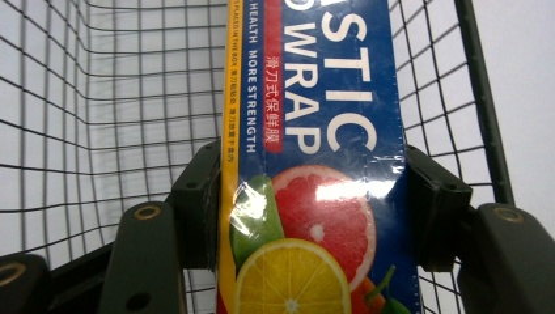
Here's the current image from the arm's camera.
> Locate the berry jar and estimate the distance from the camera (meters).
No berry jar visible
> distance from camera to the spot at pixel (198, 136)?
0.161 meters
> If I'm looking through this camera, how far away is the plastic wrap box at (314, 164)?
0.081 meters
